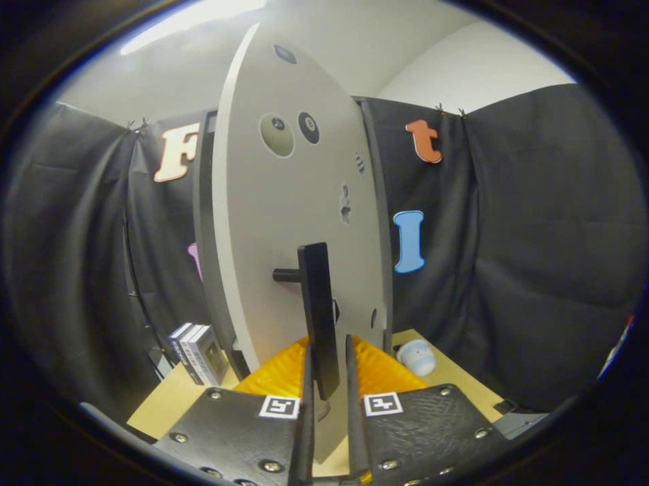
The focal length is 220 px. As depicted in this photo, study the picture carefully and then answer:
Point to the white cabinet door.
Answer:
[293, 223]

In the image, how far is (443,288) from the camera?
3.387 feet

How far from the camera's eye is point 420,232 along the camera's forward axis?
993 millimetres

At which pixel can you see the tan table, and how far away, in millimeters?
[462, 379], 484 millimeters

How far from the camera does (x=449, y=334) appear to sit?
109.0 cm

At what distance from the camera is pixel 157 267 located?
781 millimetres

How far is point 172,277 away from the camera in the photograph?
0.798 m

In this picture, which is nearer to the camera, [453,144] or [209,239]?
[209,239]

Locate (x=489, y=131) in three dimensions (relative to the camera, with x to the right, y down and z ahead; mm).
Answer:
(900, -732, 817)

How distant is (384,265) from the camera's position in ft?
1.428

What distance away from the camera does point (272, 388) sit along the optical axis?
0.079 meters

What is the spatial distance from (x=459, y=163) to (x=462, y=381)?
3.852 feet

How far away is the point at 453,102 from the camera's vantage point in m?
1.057

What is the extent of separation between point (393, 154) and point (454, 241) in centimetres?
58.7

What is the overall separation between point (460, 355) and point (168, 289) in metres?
1.736

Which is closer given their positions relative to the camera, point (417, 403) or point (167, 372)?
point (417, 403)

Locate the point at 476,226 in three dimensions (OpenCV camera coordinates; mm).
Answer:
(838, -115, 1015)

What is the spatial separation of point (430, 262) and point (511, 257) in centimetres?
44.5

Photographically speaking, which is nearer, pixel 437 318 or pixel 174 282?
pixel 174 282
